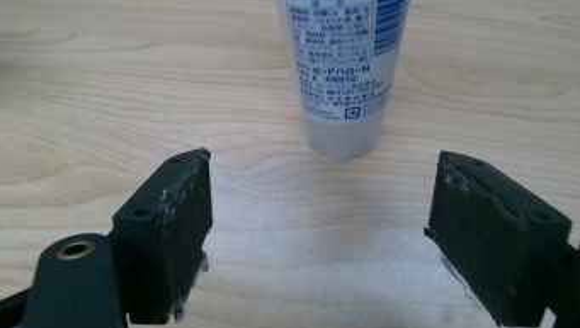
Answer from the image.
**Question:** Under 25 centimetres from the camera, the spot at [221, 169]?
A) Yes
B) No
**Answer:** A)

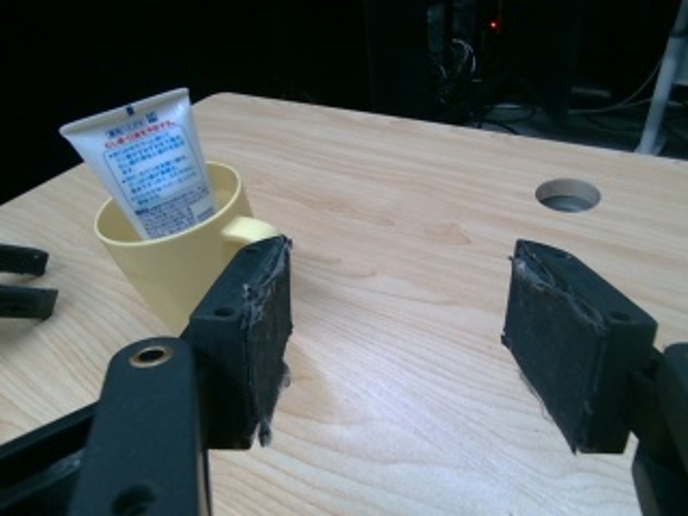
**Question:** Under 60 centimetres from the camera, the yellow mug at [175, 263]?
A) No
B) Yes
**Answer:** B)

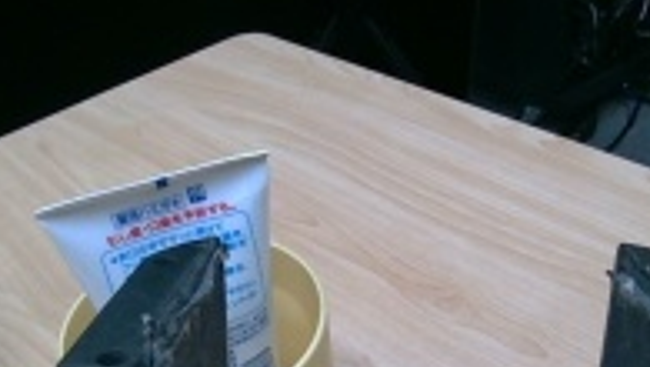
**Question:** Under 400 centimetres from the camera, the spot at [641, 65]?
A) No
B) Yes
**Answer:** B)

